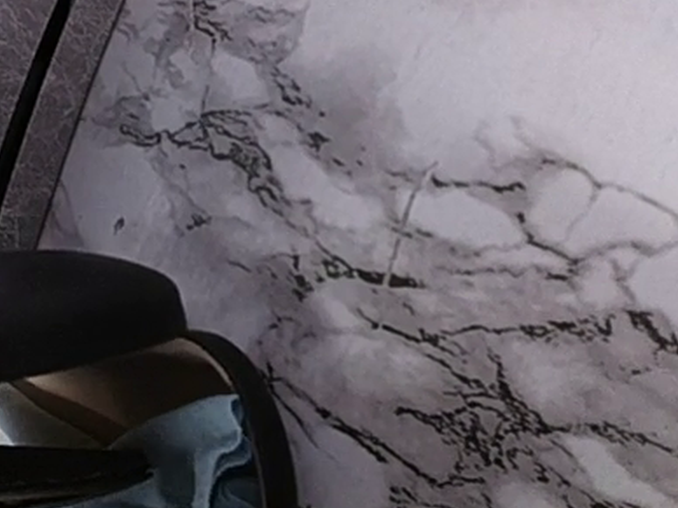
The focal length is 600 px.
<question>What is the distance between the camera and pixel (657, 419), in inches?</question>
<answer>3.0</answer>
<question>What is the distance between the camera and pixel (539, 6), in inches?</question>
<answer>3.7</answer>
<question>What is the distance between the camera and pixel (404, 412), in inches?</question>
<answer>3.9</answer>
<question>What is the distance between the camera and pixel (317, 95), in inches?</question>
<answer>4.8</answer>
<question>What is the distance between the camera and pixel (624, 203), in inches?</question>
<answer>3.3</answer>
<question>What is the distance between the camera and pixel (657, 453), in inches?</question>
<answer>3.0</answer>
